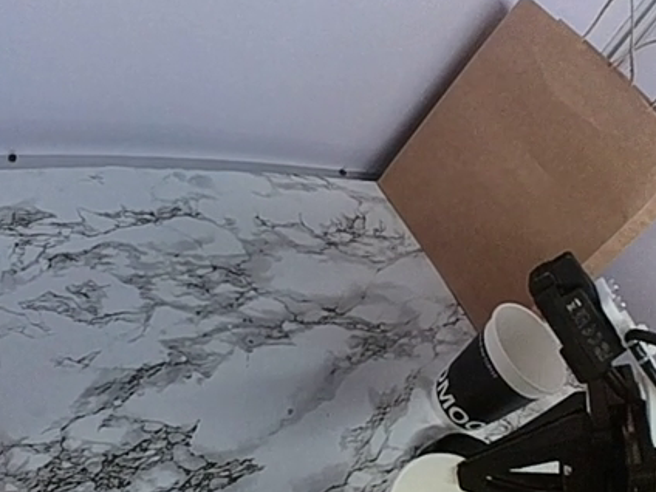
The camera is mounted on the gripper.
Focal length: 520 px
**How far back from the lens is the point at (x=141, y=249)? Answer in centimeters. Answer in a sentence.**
Along the camera's viewing axis, the point at (x=141, y=249) is 43.8 cm out.

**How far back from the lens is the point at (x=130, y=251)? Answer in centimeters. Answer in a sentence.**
Along the camera's viewing axis, the point at (x=130, y=251) is 43.3 cm out.

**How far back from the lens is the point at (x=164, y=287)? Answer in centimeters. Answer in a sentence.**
Along the camera's viewing axis, the point at (x=164, y=287) is 42.3 cm out.

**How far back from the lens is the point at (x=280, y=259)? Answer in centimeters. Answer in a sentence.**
Along the camera's viewing axis, the point at (x=280, y=259) is 50.9 cm out.

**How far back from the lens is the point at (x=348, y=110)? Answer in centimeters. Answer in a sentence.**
Along the camera's viewing axis, the point at (x=348, y=110) is 62.2 cm out.

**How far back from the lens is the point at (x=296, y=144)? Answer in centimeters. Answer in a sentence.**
Along the camera's viewing axis, the point at (x=296, y=144) is 63.3 cm out.

